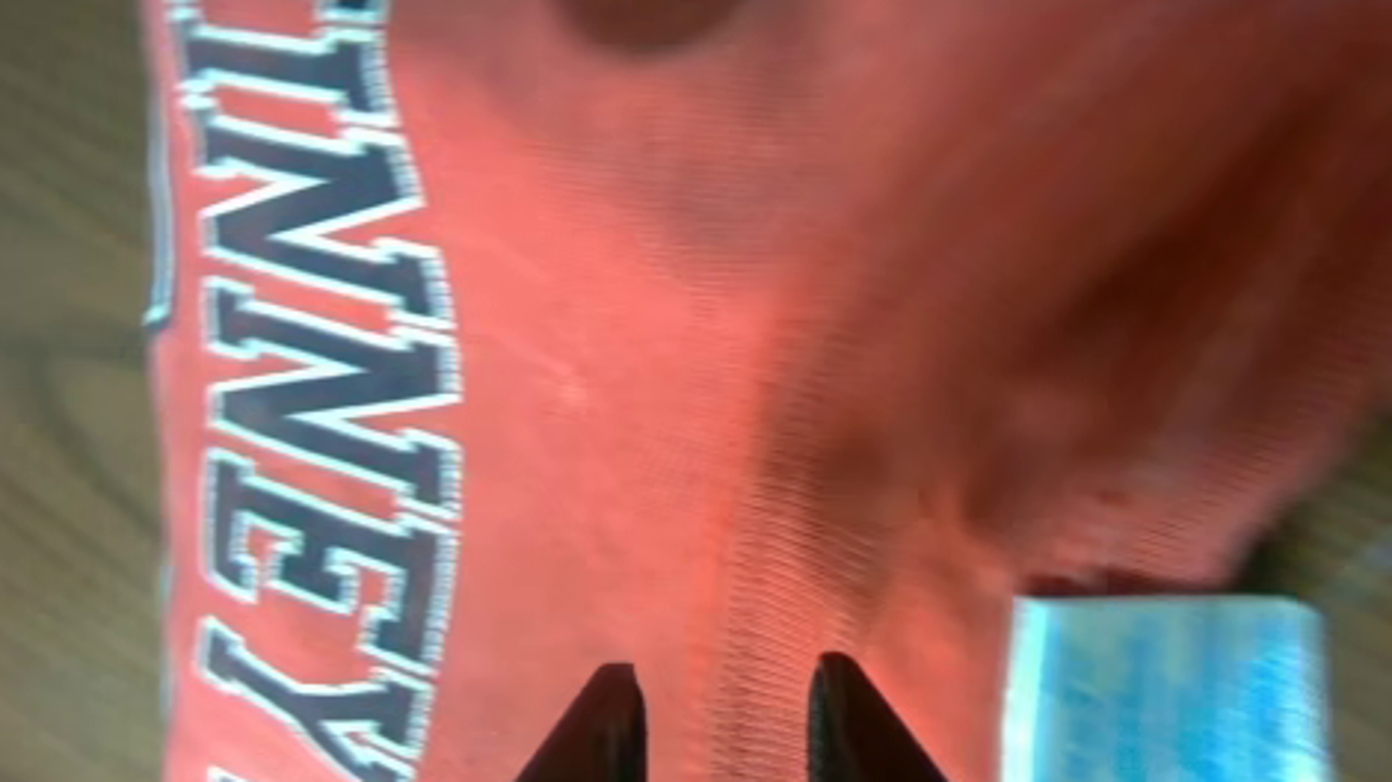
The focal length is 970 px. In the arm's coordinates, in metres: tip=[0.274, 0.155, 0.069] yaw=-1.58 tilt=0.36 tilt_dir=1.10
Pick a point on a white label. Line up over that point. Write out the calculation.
White label: at (1168, 739)
Where the gripper would land: (788, 609)
Offset right in the image ≈ 0.046 m
Offset up in the image ≈ -0.011 m
Image right, in the arm's axes = (cos(yaw), sin(yaw)) = (cos(-1.58), sin(-1.58)) = (-0.009, -1.000)
Image up, in the arm's axes = (-sin(yaw), cos(yaw)) = (1.000, -0.009)
Move = offset right × image right + offset up × image up = 0.046 × (-0.009, -1.000) + (-0.011) × (1.000, -0.009) = (-0.011, -0.046) m
New position = tip + move = (0.274, 0.155) + (-0.011, -0.046) = (0.263, 0.109) m
Length of the move = √((-0.011)² + (-0.046)²) = 0.047 m
Lined up before moving (within 0.02 m)? 0.047 ≥ 0.02, so no
